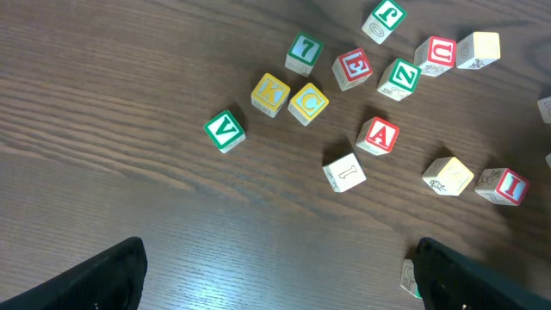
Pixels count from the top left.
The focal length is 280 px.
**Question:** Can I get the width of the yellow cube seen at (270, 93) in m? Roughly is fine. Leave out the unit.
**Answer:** 0.03

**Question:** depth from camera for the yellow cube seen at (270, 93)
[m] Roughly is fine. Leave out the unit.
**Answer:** 0.28

